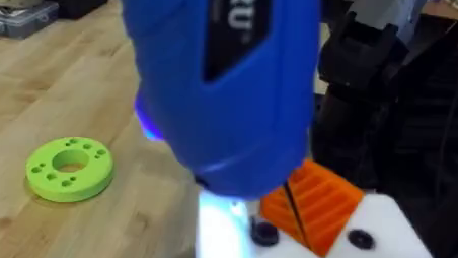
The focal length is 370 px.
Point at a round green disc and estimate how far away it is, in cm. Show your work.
Position in the image: (69, 168)
Opposite edges: (26, 169), (112, 169)
Apparent size = 112 − 26 = 86 px
Actual size ≈ 8.6 cm
Depth = focal length × actual size / apparent size = 370 × 8.6 / 86 = 37.0 cm
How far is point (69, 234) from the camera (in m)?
0.339
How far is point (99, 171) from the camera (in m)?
0.381
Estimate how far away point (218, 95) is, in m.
0.081
